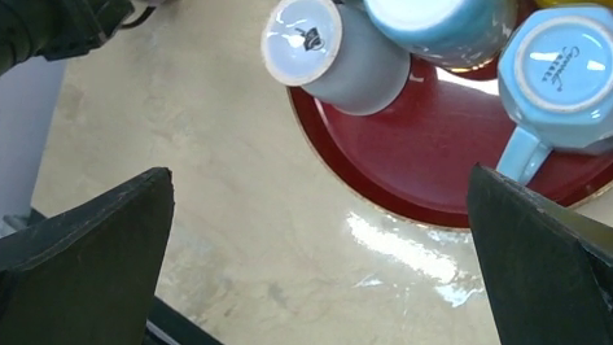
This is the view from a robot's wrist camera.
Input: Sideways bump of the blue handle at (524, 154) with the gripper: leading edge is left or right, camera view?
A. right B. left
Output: A. right
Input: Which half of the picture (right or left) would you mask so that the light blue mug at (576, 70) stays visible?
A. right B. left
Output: B. left
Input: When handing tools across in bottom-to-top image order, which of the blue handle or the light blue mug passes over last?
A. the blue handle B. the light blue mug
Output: B. the light blue mug
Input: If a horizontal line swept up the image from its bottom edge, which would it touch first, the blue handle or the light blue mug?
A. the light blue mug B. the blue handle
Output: B. the blue handle
